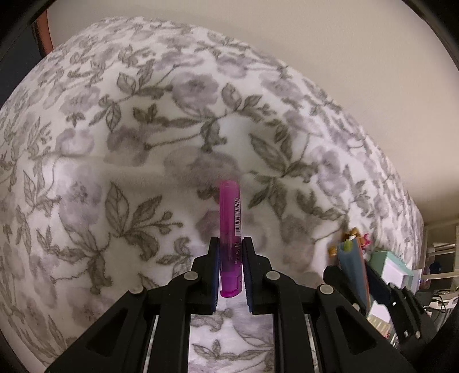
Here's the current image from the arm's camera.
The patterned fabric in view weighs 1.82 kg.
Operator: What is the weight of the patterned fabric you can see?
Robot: The patterned fabric weighs 1.82 kg.
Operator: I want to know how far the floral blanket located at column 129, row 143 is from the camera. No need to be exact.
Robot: ~16 cm.
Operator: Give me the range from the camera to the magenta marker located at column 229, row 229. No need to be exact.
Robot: ~11 cm.
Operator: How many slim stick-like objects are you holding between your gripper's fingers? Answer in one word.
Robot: One
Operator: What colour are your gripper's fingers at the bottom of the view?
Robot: They are black.
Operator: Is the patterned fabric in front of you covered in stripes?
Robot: No, the fabric has a pattern of flowers and leaves, not stripes.
